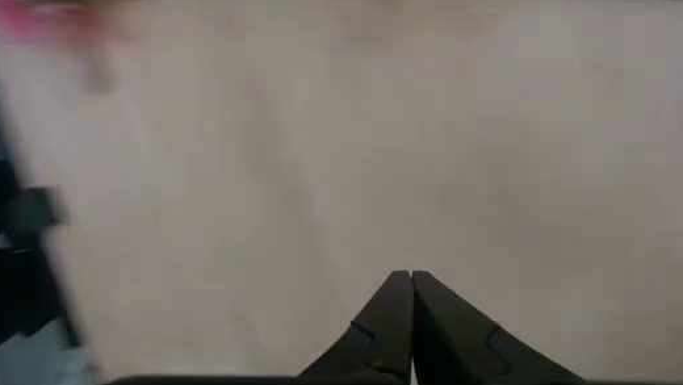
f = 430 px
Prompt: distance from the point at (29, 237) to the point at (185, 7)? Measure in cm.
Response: 18.8 centimeters

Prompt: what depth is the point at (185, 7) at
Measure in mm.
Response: 236 millimeters

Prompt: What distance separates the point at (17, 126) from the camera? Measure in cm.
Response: 29.1 centimeters

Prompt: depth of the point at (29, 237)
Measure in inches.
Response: 11.6 inches

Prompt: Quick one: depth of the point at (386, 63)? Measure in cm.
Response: 20.0 centimeters

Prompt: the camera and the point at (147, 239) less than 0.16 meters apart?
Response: no

